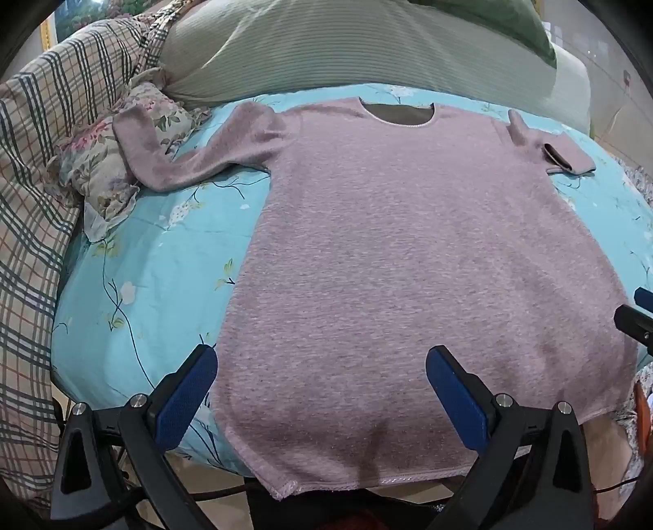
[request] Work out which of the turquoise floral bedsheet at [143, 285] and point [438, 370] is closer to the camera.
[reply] Point [438, 370].
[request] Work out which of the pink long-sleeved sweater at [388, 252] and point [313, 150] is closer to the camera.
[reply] The pink long-sleeved sweater at [388, 252].
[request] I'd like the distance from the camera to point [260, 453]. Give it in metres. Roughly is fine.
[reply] Approx. 0.14m.
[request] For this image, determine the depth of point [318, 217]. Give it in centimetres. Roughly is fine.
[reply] Approx. 27cm.
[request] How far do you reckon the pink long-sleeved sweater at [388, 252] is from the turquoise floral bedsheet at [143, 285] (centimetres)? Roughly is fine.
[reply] Approx. 27cm.
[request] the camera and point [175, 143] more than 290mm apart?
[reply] Yes.
